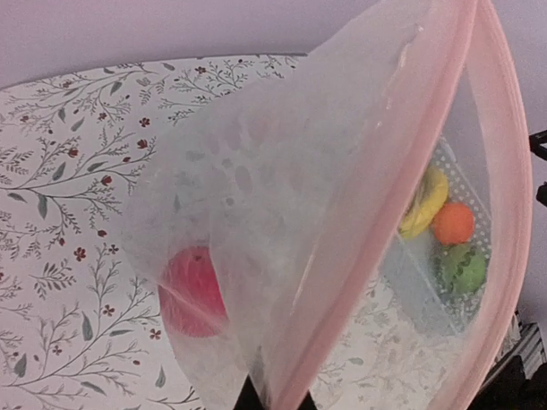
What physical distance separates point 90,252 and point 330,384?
345mm

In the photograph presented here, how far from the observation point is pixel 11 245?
0.30 m

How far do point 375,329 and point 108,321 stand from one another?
1.141 feet

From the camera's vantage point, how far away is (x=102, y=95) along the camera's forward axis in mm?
417

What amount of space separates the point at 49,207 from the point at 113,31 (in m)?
0.29

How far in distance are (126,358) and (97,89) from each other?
1.321 ft

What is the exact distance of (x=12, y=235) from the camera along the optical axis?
0.986 feet

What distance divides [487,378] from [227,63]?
2.466 feet

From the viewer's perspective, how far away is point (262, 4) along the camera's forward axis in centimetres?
44.9

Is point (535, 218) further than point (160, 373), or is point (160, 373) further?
point (535, 218)

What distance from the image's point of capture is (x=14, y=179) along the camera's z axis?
32.8 centimetres

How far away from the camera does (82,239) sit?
1.087 feet

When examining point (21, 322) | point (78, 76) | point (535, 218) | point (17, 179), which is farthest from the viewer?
point (535, 218)

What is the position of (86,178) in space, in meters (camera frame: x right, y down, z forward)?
(-0.254, -0.035, 0.362)

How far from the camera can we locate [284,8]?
0.47 metres

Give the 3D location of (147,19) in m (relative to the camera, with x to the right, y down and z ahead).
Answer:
(-0.203, -0.298, 0.400)

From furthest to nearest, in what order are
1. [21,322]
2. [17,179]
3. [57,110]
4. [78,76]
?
[78,76]
[57,110]
[17,179]
[21,322]

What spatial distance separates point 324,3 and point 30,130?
1.809 ft

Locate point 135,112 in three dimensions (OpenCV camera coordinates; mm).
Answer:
(-211, -141, 421)

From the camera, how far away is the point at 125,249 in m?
0.34

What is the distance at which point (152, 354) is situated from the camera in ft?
1.00

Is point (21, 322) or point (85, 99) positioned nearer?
point (21, 322)

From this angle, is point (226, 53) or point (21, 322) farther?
point (226, 53)
